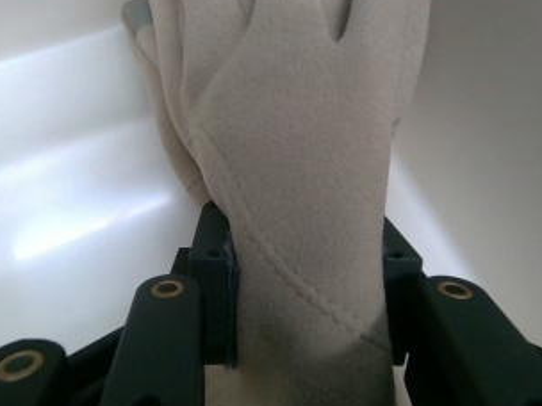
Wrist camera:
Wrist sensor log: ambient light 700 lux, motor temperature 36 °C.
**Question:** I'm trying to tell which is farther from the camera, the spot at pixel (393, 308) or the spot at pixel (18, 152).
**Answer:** spot at pixel (18, 152)

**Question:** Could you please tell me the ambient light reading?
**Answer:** The ambient light reading is 700 lux.

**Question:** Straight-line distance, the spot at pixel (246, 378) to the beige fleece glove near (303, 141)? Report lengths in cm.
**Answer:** 5.1

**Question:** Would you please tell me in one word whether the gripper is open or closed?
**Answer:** Open

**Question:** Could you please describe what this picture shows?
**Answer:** A beige fabric glove with a curved line of stitching is held between the black jaws of a gripper, above a smooth, pale, shiny surface.

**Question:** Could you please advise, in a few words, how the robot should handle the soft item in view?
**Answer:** Grip gently, avoid snagging the stitching.

